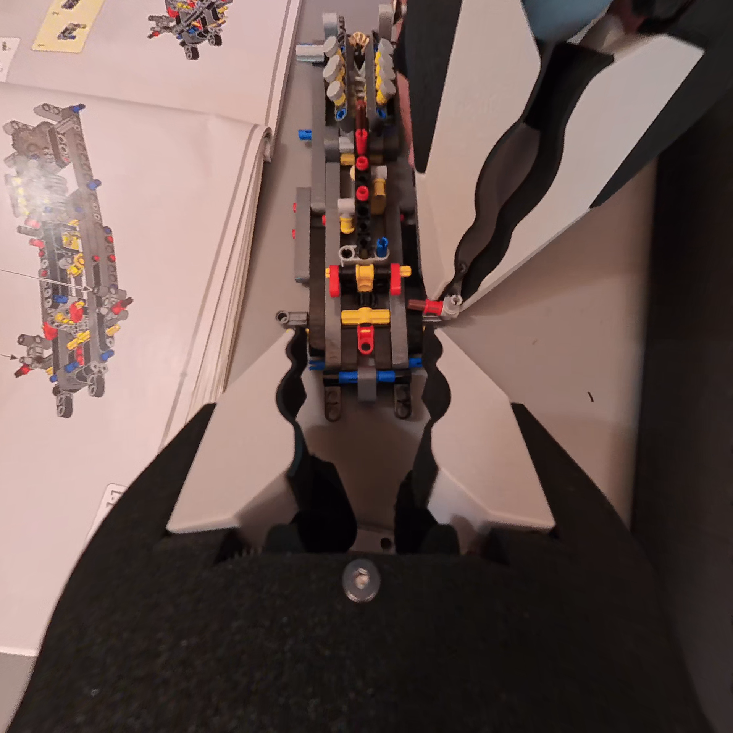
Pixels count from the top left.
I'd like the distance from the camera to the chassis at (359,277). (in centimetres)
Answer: 14.1 centimeters
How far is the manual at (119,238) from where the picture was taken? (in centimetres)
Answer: 16.0 centimeters
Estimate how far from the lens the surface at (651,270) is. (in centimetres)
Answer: 16.9 centimeters
